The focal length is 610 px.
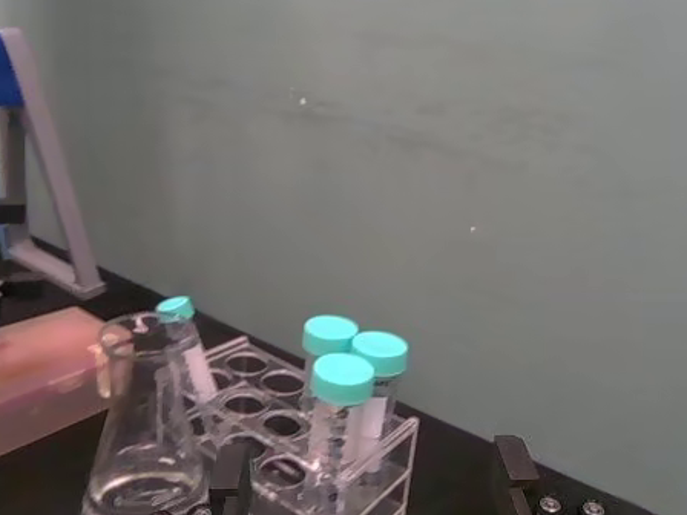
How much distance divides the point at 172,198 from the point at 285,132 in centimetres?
32.8

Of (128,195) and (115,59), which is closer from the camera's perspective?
(115,59)

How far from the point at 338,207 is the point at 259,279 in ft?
0.769

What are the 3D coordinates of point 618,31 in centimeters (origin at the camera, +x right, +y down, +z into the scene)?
(30.9, -25.4, 67.0)

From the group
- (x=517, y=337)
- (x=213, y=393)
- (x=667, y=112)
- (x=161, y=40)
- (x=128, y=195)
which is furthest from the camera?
(x=128, y=195)

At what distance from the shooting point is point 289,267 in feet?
3.445

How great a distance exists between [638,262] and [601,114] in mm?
182

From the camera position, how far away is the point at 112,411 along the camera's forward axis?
28.6 cm

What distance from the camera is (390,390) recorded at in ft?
1.155

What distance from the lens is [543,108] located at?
0.739 metres

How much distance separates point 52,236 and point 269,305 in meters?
0.681

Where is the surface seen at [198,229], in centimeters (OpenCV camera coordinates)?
(-27.9, -5.5, 116.3)

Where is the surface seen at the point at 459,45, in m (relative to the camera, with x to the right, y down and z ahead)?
(0.151, -0.278, 0.783)

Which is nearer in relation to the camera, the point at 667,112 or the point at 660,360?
the point at 667,112

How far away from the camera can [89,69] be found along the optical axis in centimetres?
122.9

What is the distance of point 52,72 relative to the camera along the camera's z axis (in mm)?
1308

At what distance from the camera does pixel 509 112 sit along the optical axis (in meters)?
0.765

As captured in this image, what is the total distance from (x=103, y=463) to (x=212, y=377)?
0.370 feet

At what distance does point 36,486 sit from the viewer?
1.260 feet

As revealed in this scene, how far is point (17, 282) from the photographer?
0.368m

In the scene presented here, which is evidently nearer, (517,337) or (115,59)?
(517,337)

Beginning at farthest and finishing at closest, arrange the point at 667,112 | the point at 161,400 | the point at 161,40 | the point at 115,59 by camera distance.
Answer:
1. the point at 115,59
2. the point at 161,40
3. the point at 667,112
4. the point at 161,400

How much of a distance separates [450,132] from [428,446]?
48.0 cm
